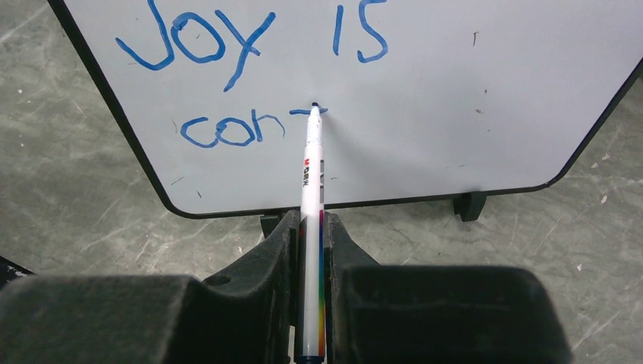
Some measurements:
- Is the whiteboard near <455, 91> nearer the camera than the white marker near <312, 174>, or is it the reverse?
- the white marker
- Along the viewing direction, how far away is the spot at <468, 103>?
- 19.1 centimetres
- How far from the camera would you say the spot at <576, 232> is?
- 29.1 centimetres
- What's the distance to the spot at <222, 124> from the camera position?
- 18.8 centimetres
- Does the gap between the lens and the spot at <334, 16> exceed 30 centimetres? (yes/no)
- no
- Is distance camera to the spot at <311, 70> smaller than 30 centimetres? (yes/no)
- yes
